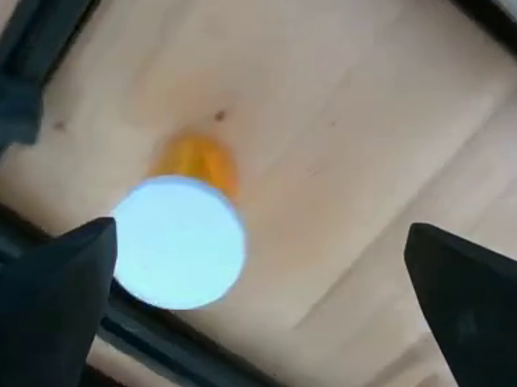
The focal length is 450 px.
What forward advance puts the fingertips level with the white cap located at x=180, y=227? 27 mm.
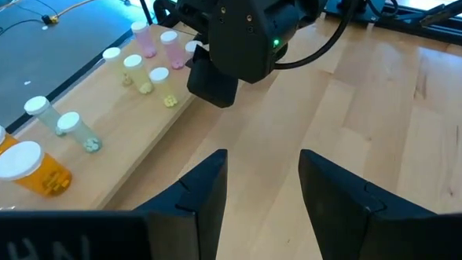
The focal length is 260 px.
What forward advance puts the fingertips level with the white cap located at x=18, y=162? 141 mm.
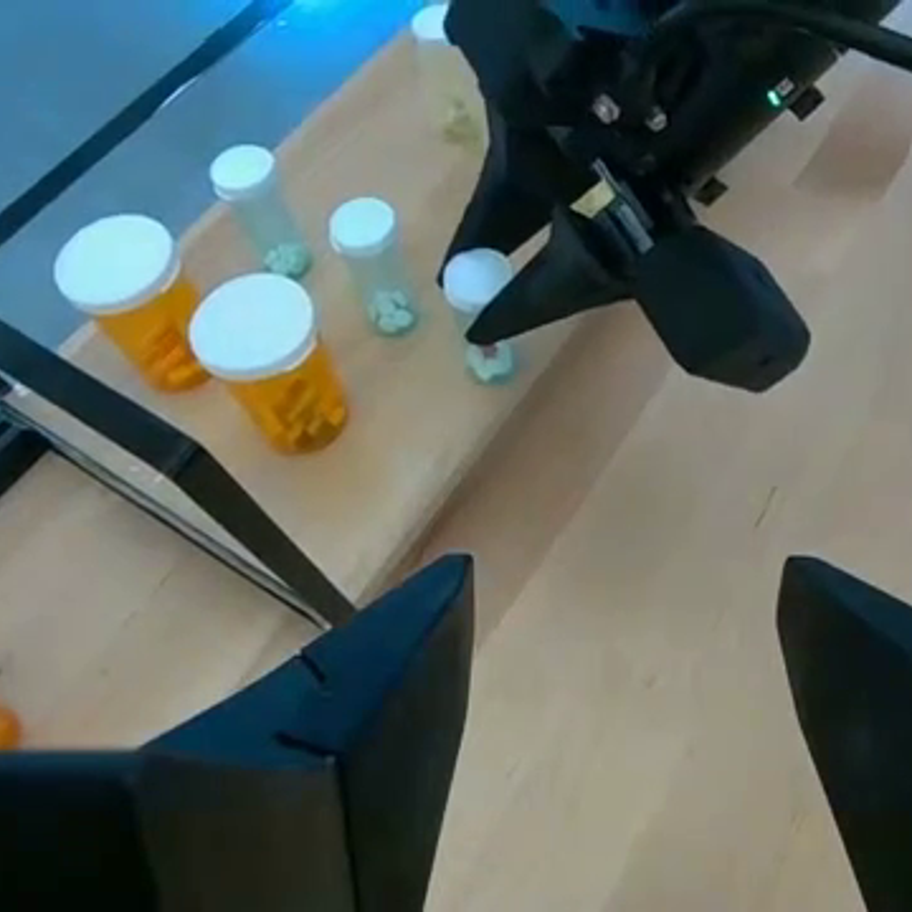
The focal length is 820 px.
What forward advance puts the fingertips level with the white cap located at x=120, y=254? 228 mm.
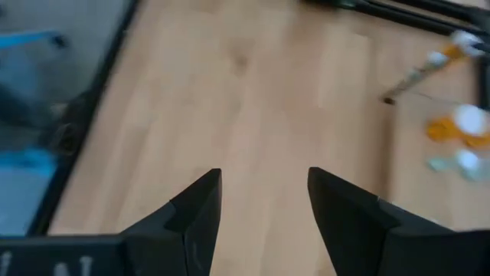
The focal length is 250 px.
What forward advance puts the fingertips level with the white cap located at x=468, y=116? 262 mm.
